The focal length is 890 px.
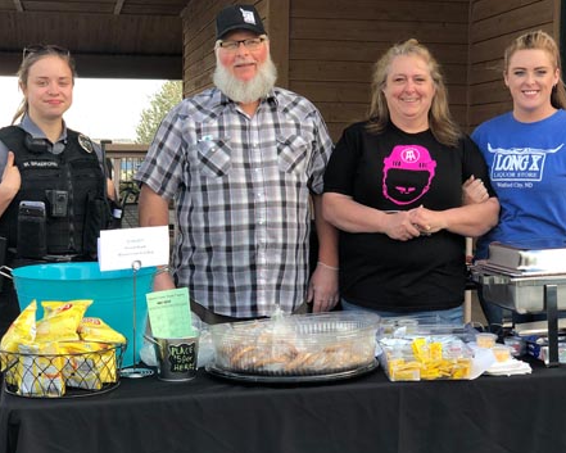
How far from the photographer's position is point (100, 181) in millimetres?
2491

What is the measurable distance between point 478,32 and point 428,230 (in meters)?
5.15

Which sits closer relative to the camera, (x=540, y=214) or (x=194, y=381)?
(x=194, y=381)

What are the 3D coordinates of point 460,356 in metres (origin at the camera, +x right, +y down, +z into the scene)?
(0.37, 0.27, 1.86)

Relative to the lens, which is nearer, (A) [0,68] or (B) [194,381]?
(B) [194,381]

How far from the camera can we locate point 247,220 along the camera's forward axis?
7.88ft

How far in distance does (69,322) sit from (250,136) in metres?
0.86

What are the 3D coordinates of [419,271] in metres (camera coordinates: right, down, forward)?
(0.36, 0.12, 2.33)

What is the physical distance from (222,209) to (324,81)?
4.86 meters

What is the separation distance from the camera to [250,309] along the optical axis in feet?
8.04

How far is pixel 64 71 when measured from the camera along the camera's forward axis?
240 cm

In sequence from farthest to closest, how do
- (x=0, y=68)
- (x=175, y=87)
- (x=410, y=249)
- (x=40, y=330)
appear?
(x=175, y=87), (x=0, y=68), (x=410, y=249), (x=40, y=330)

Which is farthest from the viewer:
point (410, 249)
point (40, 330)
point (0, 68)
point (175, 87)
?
point (175, 87)

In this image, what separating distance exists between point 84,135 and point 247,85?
1.64 ft

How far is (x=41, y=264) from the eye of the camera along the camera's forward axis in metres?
2.16

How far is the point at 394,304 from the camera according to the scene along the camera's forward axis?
2337 millimetres

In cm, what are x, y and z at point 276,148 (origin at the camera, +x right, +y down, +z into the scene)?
(-2, -21, 243)

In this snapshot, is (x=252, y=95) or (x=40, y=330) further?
(x=252, y=95)

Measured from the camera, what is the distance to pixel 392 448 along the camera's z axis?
5.91 feet

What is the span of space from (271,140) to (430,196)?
459mm

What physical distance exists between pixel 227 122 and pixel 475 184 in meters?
0.69

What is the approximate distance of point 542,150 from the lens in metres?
2.42

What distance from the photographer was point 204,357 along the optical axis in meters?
1.94
